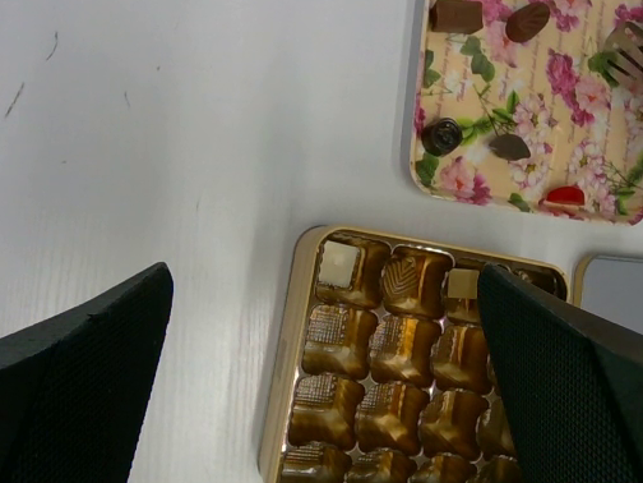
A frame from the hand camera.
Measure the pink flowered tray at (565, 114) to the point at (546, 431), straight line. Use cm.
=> about 35.0 cm
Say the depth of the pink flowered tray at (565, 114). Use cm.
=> about 38.8 cm
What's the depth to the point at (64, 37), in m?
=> about 0.308 m
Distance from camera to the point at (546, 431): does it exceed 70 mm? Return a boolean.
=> true
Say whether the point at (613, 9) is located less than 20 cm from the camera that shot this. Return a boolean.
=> false
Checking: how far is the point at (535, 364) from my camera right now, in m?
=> about 0.109 m
